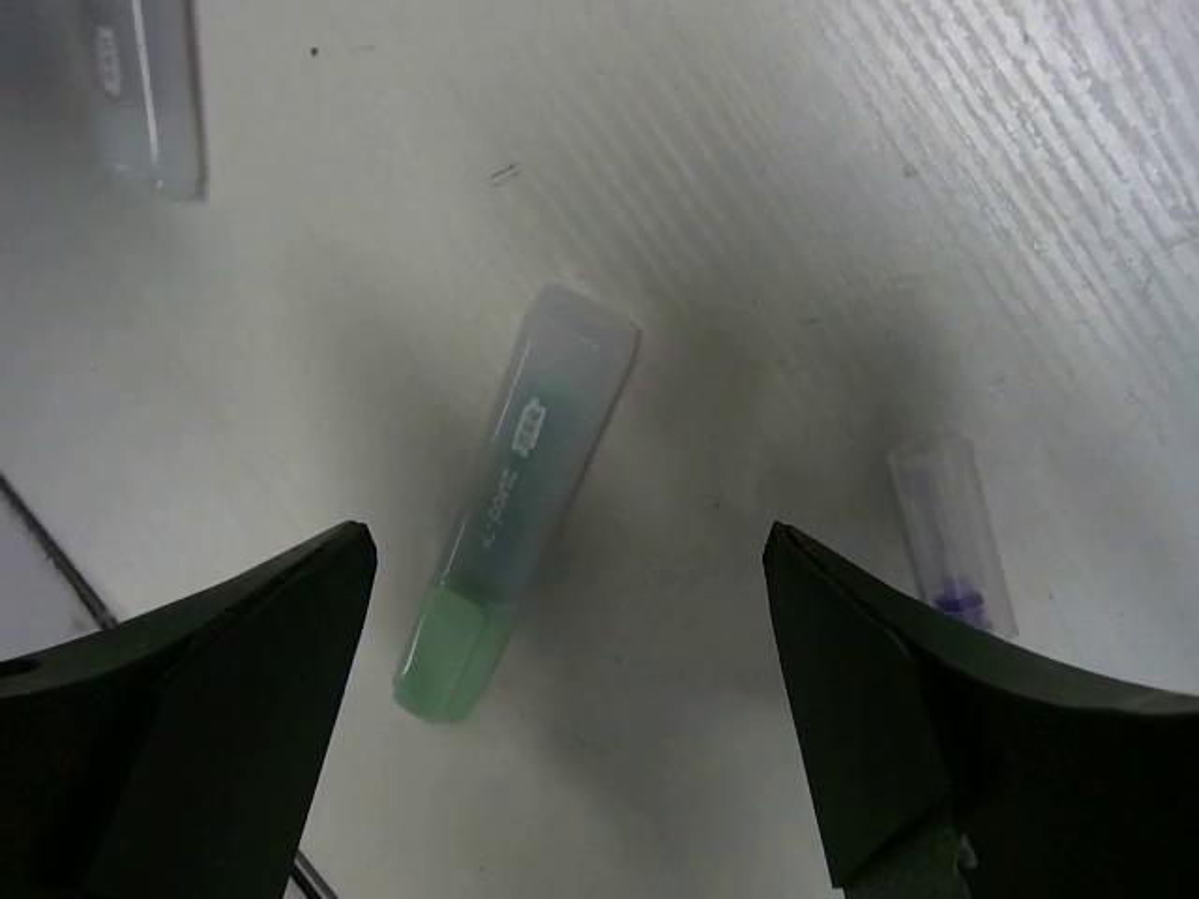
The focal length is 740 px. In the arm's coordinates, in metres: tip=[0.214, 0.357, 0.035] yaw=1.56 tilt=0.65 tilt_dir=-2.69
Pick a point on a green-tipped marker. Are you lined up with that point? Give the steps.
Green-tipped marker: pixel (516, 508)
Going straight down, the gripper lands at: (602, 505)
Gap right in the image ≈ -0.016 m
Gap up in the image ≈ 0.002 m
Image right, in the arm's axes = (cos(yaw), sin(yaw)) = (cos(1.56), sin(1.56)) = (0.011, 1.000)
Image up, in the arm's axes = (-sin(yaw), cos(yaw)) = (-1.000, 0.011)
Move = gap right * image right + gap up * image up = -0.016 * (0.011, 1.000) + 0.002 * (-1.000, 0.011) = (-0.002, -0.016) m
Target = tip + move = (0.214, 0.357) + (-0.002, -0.016) = (0.212, 0.341) m
Length of the move = sqrt((-0.002)^2 + (-0.016)^2) = 0.016 m
Lined up (within 0.02 m)? 0.016 < 0.02, so yes
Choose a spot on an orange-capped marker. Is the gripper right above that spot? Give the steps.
Orange-capped marker: pixel (141, 96)
Going straight down, the gripper lands at: (602, 505)
Gap right in the image ≈ -0.102 m
Gap up in the image ≈ 0.088 m
Image right, in the arm's axes = (cos(yaw), sin(yaw)) = (cos(1.56), sin(1.56)) = (0.011, 1.000)
Image up, in the arm's axes = (-sin(yaw), cos(yaw)) = (-1.000, 0.011)
Move = gap right * image right + gap up * image up = -0.102 * (0.011, 1.000) + 0.088 * (-1.000, 0.011) = (-0.089, -0.101) m
Target = tip + move = (0.214, 0.357) + (-0.089, -0.101) = (0.125, 0.256) m
Length of the move = sqrt((-0.089)^2 + (-0.101)^2) = 0.135 m
Lined up (within 0.02 m)? 0.135 >= 0.02, so no
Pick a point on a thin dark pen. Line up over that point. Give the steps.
Thin dark pen: pixel (62, 574)
Going straight down, the gripper lands at: (602, 505)
Gap right in the image ≈ -0.187 m
Gap up in the image ≈ -0.050 m
Image right, in the arm's axes = (cos(yaw), sin(yaw)) = (cos(1.56), sin(1.56)) = (0.011, 1.000)
Image up, in the arm's axes = (-sin(yaw), cos(yaw)) = (-1.000, 0.011)
Move = gap right * image right + gap up * image up = -0.187 * (0.011, 1.000) + (-0.050) * (-1.000, 0.011) = (0.048, -0.188) m
Target = tip + move = (0.214, 0.357) + (0.048, -0.188) = (0.262, 0.169) m
Length of the move = sqrt(0.048^2 + (-0.188)^2) = 0.194 m
Lined up already (within 0.02 m)? 0.194 >= 0.02, so no
